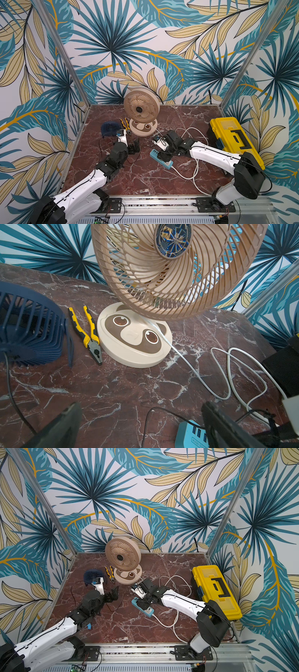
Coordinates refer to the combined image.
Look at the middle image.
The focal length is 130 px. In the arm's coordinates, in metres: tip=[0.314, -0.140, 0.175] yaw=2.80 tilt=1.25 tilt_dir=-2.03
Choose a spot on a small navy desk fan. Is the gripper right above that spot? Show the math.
Small navy desk fan: at (10, 321)
Spot straight below the gripper: (108, 437)
Error right in the picture ≈ -0.155 m
Error up in the picture ≈ 0.092 m
Picture right, in the arm's axes = (cos(yaw), sin(yaw)) = (cos(2.80), sin(2.80)) = (-0.942, 0.335)
Picture up, in the arm's axes = (-sin(yaw), cos(yaw)) = (-0.335, -0.942)
Move = error right × picture right + error up × picture up = -0.155 × (-0.942, 0.335) + 0.092 × (-0.335, -0.942) = (0.115, -0.139) m
Target = tip + move = (0.314, -0.140) + (0.115, -0.139) = (0.429, -0.279) m
Distance to move = √(0.115² + (-0.139)²) = 0.180 m
Lined up (within 0.02 m)? 0.180 ≥ 0.02, so no
